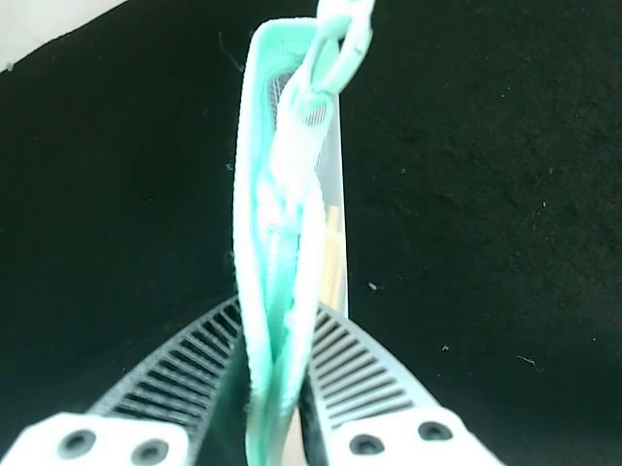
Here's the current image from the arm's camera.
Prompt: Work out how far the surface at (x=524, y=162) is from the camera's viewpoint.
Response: approx. 278 millimetres

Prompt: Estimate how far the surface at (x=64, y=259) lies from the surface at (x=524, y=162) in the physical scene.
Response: approx. 314 millimetres

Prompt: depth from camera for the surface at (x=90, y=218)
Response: approx. 313 millimetres

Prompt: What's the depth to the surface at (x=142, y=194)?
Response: approx. 311 millimetres

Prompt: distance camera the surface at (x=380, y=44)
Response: approx. 302 millimetres

